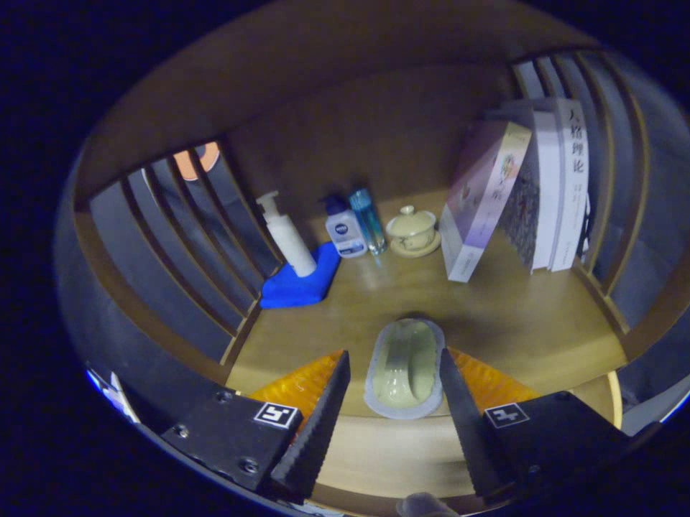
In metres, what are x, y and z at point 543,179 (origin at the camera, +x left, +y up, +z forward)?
(-0.197, 0.098, 0.158)

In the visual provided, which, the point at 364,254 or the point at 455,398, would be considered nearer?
the point at 455,398

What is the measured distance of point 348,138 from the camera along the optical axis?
329 millimetres

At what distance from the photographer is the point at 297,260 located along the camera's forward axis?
41.4 centimetres

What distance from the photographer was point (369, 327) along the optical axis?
0.28 metres

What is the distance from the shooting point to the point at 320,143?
34.4cm

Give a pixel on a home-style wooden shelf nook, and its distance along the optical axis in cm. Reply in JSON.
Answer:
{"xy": [390, 129], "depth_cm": 30.3}

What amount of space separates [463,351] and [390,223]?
0.807ft

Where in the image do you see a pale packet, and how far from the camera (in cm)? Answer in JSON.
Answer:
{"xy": [405, 366], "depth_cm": 15.7}

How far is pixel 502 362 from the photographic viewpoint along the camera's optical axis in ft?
0.52

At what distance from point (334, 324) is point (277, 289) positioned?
14.0cm

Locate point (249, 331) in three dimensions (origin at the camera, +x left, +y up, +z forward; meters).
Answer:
(0.172, -0.139, 0.357)

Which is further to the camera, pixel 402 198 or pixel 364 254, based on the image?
pixel 364 254

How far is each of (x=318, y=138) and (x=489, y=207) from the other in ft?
0.97

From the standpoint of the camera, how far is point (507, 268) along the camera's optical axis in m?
0.26

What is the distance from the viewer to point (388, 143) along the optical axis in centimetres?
32.0

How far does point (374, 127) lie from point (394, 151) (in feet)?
0.19

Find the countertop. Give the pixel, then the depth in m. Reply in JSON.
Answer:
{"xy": [520, 316], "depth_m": 0.190}

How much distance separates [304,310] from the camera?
0.35 metres

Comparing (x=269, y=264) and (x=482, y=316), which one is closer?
(x=482, y=316)
